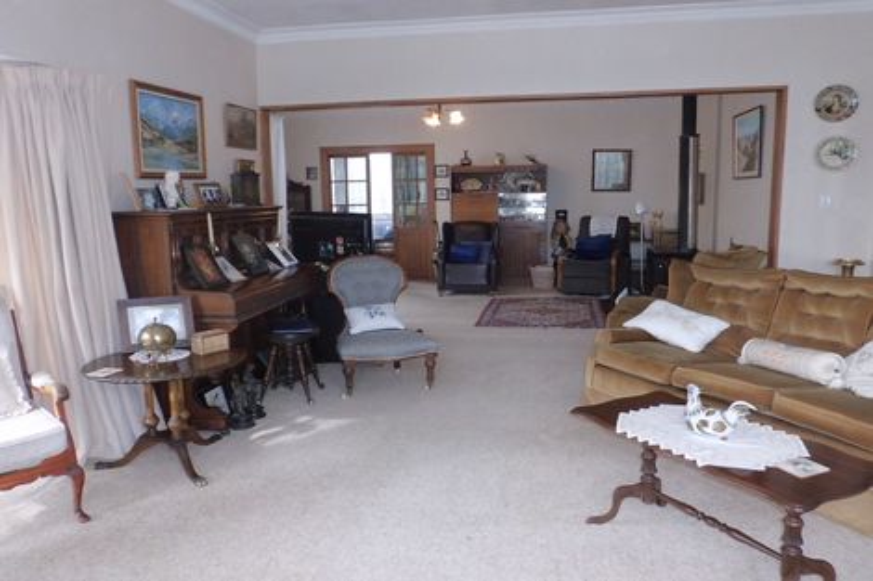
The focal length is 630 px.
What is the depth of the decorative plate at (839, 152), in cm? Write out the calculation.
Edges: (815, 152), (858, 152)
Real size ≈ 37.1 cm
Apparent size = 858 − 815 = 43 px
Distance from the camera = focal length × real size / apparent size = 630 × 37.1 / 43 = 543.6 cm
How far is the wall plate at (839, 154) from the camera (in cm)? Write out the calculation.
Edges: (815, 152), (858, 152)
Real size ≈ 37.7 cm
Apparent size = 858 − 815 = 43 px
Distance from the camera = focal length × real size / apparent size = 630 × 37.7 / 43 = 552.3 cm
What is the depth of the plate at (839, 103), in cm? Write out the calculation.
Edges: (813, 103), (859, 103)
Real size ≈ 33.9 cm
Apparent size = 859 − 813 = 46 px
Distance from the camera = focal length × real size / apparent size = 630 × 33.9 / 46 = 464.3 cm
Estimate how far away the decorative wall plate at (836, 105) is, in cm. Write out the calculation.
Edges: (813, 103), (859, 103)
Real size ≈ 33.8 cm
Apparent size = 859 − 813 = 46 px
Distance from the camera = focal length × real size / apparent size = 630 × 33.8 / 46 = 462.9 cm
